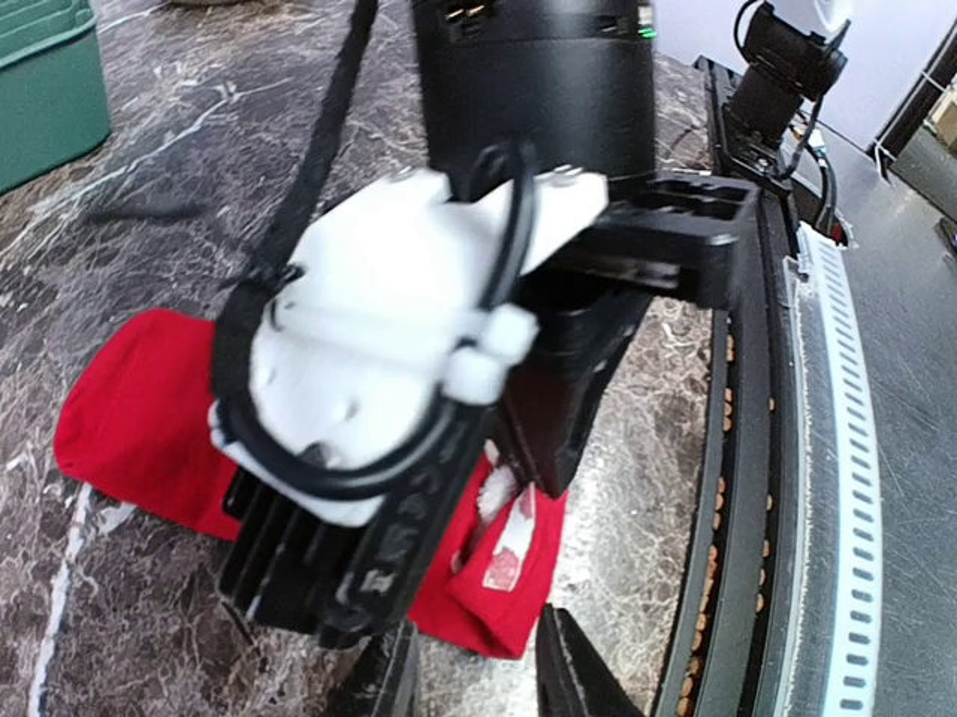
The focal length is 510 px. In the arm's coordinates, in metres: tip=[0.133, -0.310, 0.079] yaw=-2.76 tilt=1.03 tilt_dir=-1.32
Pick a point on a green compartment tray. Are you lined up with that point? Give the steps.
Green compartment tray: at (54, 115)
Going straight down, the gripper lands at: (429, 645)
Gap right in the image ~ -0.233 m
Gap up in the image ~ 0.224 m
Image right, in the arm's axes = (cos(yaw), sin(yaw)) = (cos(-2.76), sin(-2.76)) = (-0.928, -0.372)
Image up, in the arm's axes = (-sin(yaw), cos(yaw)) = (0.372, -0.928)
Move = gap right * image right + gap up * image up = -0.233 * (-0.928, -0.372) + 0.224 * (0.372, -0.928) = (0.300, -0.121) m
Goal = tip + move = (0.133, -0.310) + (0.300, -0.121) = (0.433, -0.431) m
Length of the move = sqrt(0.300**2 + (-0.121)**2) = 0.323 m
Lined up (within 0.02 m)? 0.323 >= 0.02, so no
